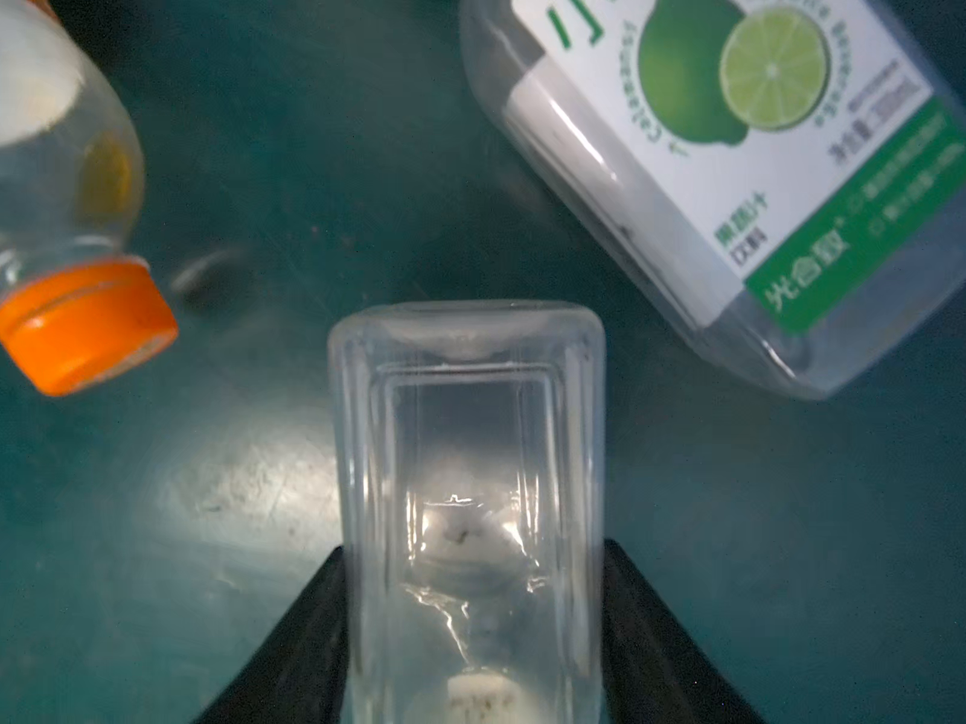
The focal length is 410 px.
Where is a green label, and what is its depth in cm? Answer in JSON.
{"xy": [925, 161], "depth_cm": 8.7}
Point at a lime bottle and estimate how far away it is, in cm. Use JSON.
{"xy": [756, 142], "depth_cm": 8.6}
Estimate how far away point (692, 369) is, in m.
0.14
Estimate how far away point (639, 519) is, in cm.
14.0
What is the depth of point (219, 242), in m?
0.13
